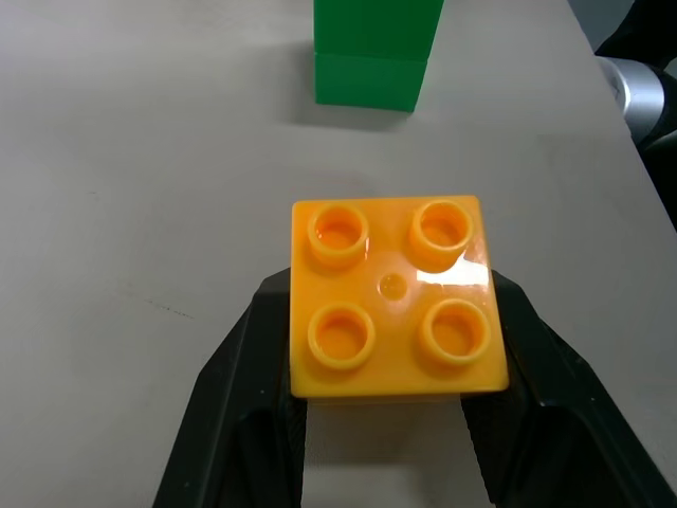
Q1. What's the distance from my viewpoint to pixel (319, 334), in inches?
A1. about 2.7 in

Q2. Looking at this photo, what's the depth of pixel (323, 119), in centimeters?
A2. about 12.9 cm

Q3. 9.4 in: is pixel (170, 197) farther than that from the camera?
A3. no

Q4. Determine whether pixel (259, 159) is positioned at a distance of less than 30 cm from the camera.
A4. yes

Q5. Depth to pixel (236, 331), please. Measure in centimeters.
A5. about 7.5 cm

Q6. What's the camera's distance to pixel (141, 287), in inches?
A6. about 4.0 in

